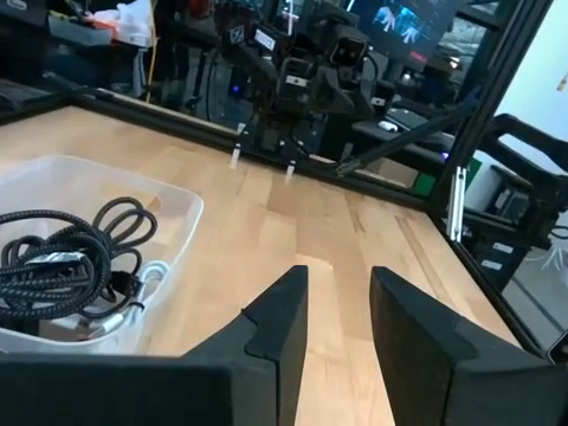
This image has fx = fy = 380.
- What distance is the spot at <268, 237> from the camera at?
- approx. 510 millimeters
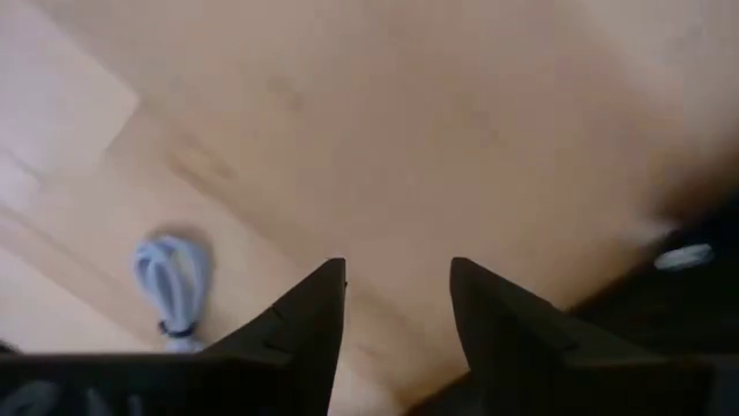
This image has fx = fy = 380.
- What distance is the spot at <127, 27> from the camera at?
- approx. 144 millimeters
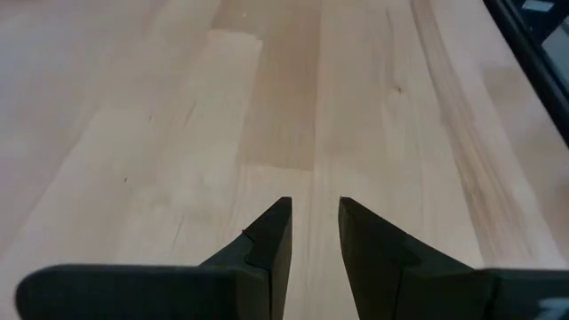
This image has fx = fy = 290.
- What distance is the spot at <67, 50> from the camera at?
- approx. 218 millimeters
